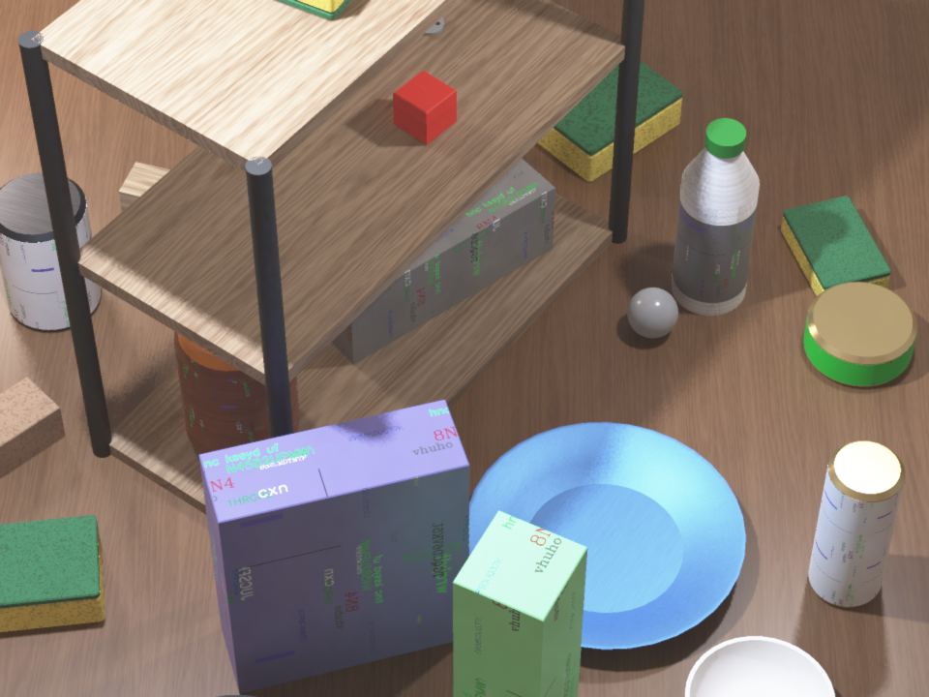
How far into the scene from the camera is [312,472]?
1.61m

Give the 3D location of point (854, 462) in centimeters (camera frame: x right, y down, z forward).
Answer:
(26.8, 7.8, 170.3)

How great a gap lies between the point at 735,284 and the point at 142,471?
485 millimetres

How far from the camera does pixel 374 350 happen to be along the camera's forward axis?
1924 millimetres

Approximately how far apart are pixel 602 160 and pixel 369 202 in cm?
35.7

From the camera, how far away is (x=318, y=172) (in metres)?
1.77

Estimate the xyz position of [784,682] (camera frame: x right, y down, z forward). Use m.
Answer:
(0.224, 0.234, 1.736)

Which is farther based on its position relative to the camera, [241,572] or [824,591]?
[824,591]

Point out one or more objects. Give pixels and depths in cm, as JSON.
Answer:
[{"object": "cube", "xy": [425, 106], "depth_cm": 176.7}, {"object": "ball", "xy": [652, 313], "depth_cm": 192.4}]

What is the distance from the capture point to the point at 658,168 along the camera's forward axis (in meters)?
2.08

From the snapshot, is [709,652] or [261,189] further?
[709,652]

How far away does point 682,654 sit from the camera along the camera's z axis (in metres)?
1.76

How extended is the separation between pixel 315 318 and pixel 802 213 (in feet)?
1.66

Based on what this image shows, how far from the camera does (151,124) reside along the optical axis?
210.9 cm

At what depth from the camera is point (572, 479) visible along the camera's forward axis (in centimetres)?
185.3

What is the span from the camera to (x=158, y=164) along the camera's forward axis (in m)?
2.08

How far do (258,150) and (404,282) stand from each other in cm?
40.7
